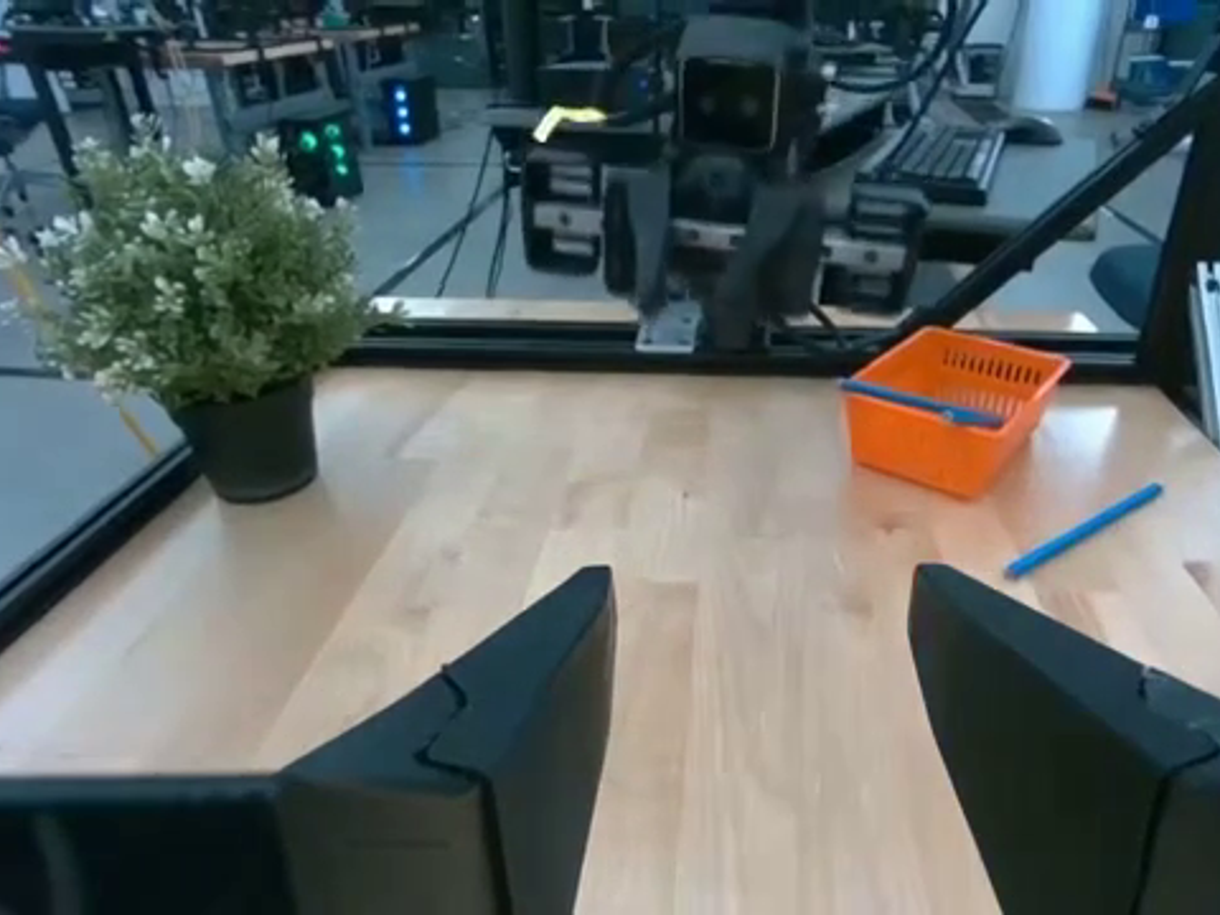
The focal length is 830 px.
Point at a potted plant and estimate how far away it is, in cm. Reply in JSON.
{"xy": [199, 263], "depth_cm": 42.5}
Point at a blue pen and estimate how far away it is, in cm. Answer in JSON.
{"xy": [1086, 529], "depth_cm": 50.1}
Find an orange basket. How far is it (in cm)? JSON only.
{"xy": [962, 369], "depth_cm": 65.6}
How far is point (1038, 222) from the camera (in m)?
0.639
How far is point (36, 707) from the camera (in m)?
0.379
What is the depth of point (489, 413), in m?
0.643
